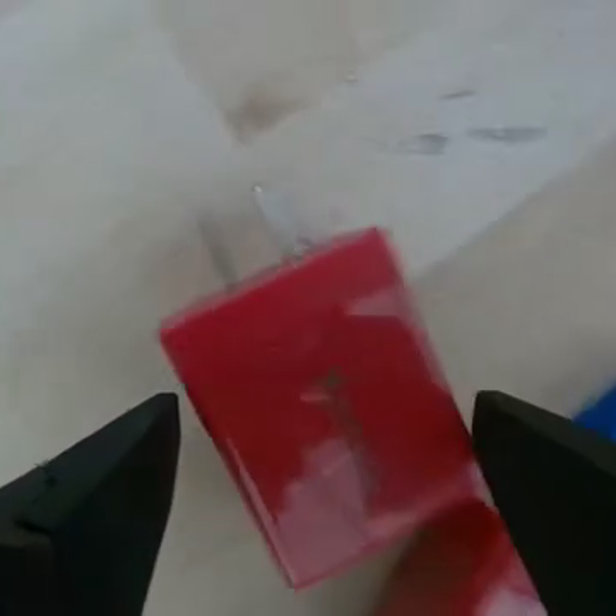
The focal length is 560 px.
Q1. teleop here, will the red block @ (298, 351) fit between the pads at 0.02 m open?
A1. nope

